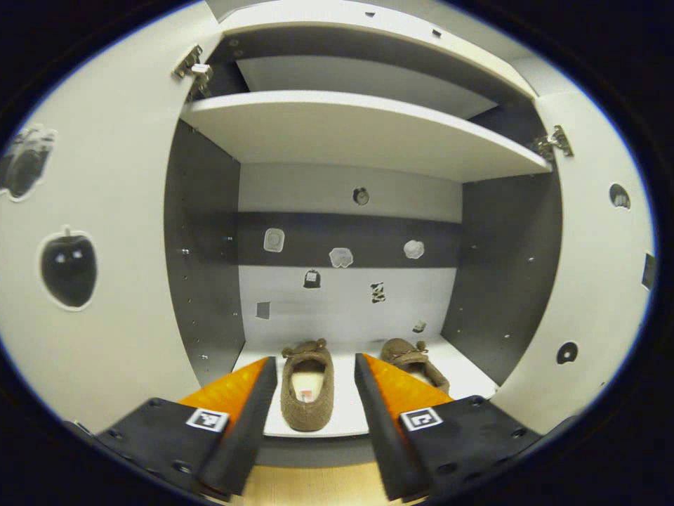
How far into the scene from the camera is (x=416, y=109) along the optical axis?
0.19m

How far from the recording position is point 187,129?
181 millimetres

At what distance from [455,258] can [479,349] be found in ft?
0.86

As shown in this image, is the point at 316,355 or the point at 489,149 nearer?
the point at 489,149

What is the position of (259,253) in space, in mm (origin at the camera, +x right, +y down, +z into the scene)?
(-162, 1, 452)

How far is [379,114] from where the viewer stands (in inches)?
7.78

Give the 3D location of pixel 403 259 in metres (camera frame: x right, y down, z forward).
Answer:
(0.153, 0.017, 0.501)

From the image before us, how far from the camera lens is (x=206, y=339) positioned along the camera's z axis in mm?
266

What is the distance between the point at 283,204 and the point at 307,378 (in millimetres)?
380

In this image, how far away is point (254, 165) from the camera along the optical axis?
0.41 metres

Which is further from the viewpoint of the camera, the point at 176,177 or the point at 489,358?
the point at 489,358

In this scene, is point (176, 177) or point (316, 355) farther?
point (316, 355)

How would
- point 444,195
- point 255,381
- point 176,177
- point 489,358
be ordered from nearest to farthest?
1. point 255,381
2. point 176,177
3. point 489,358
4. point 444,195

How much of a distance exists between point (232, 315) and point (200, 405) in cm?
37.0

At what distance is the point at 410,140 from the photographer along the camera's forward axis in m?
0.26

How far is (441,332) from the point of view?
557 mm

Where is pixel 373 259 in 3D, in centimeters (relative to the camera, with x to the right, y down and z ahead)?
(8.0, 1.6, 49.1)

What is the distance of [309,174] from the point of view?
436 mm

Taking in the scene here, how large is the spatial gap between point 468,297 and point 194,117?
2.075 feet

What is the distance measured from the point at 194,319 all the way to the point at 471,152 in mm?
472

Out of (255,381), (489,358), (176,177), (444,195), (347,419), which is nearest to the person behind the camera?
(255,381)

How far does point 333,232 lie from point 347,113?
0.968ft

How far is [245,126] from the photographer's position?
0.722 feet
